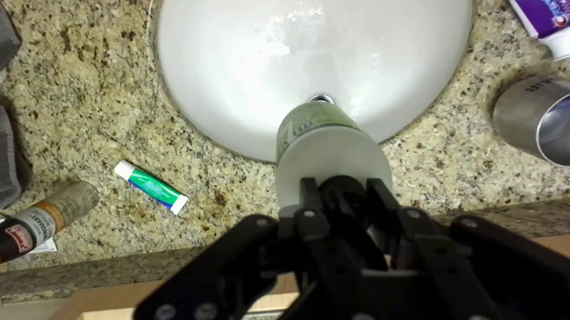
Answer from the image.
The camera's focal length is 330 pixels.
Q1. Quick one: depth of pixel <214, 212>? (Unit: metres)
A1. Estimated at 0.529 m.

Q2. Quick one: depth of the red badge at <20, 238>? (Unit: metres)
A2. Estimated at 0.421 m.

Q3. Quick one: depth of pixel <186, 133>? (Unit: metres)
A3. Estimated at 0.490 m.

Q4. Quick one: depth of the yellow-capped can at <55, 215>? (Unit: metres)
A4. Estimated at 0.468 m.

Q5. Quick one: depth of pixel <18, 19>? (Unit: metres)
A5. Estimated at 0.467 m.

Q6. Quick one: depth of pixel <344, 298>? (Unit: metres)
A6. Estimated at 0.075 m.

